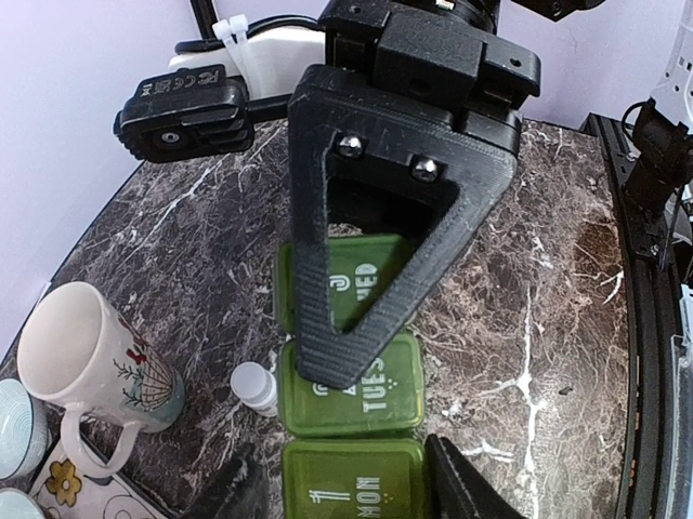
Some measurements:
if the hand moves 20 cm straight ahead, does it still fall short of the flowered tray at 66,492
No.
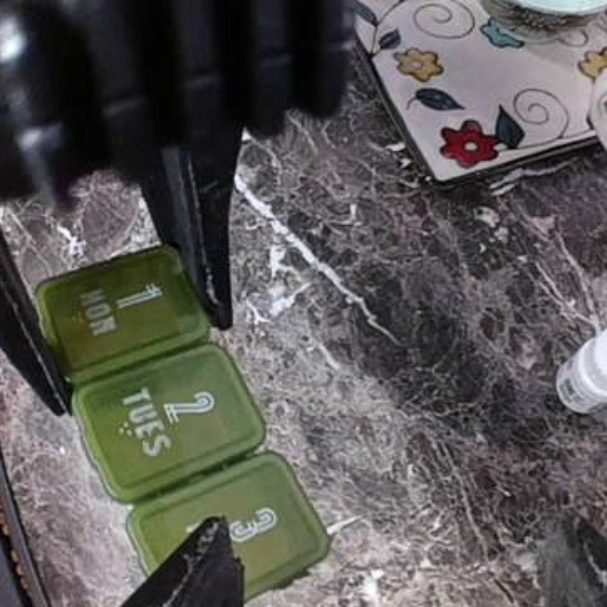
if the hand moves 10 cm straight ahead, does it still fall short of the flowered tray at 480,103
Yes.
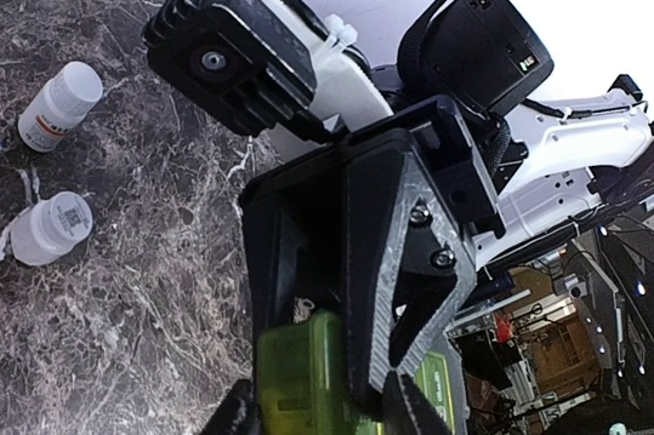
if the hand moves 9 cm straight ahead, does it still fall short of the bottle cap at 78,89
Yes.
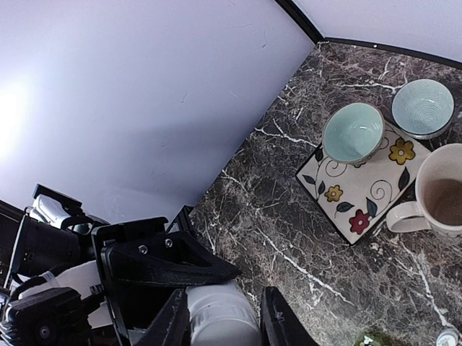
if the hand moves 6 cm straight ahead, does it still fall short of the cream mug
Yes.
